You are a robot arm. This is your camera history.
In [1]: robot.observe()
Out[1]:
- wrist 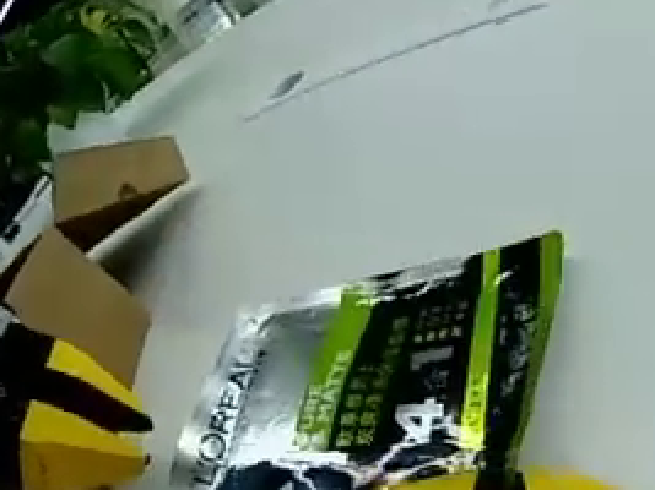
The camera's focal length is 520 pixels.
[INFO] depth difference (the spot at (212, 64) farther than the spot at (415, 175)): 61.0 cm
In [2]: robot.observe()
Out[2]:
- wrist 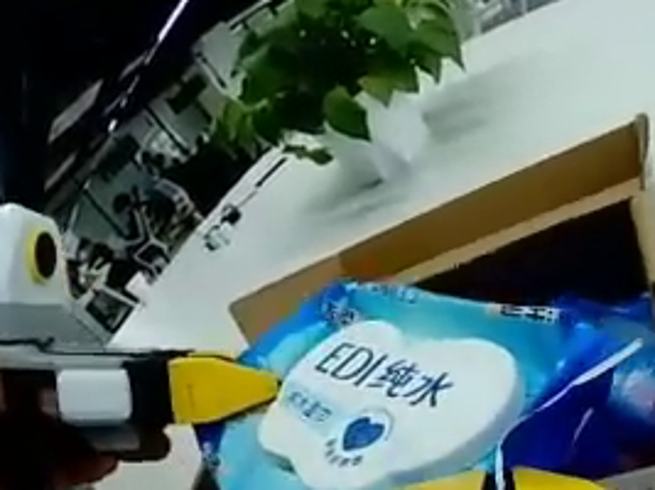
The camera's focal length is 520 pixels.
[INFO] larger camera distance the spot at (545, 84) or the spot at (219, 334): the spot at (219, 334)
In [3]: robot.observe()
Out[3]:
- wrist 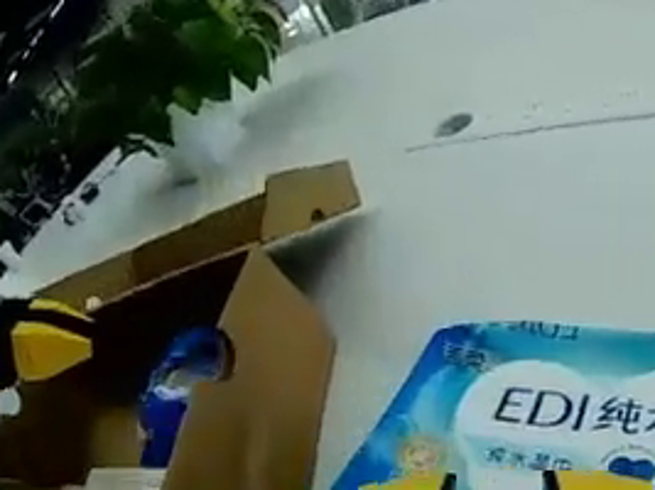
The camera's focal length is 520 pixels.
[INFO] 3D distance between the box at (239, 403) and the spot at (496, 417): 12.3 cm
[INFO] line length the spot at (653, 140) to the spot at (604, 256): 11.8 cm
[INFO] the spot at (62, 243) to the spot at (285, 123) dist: 73.3 cm
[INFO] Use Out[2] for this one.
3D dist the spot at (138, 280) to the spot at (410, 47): 118.2 cm
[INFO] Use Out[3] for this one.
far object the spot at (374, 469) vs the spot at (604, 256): the spot at (604, 256)
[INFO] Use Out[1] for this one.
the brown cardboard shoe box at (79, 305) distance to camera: 27.4 cm
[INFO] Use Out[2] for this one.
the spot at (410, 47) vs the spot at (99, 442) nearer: the spot at (99, 442)
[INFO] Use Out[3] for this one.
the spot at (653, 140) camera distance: 30.6 cm
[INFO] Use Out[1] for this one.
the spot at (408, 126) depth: 28.2 cm
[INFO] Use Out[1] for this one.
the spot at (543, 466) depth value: 11.9 cm
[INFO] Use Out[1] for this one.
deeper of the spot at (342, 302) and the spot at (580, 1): the spot at (580, 1)
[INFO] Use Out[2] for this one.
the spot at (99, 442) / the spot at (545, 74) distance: 66.8 cm
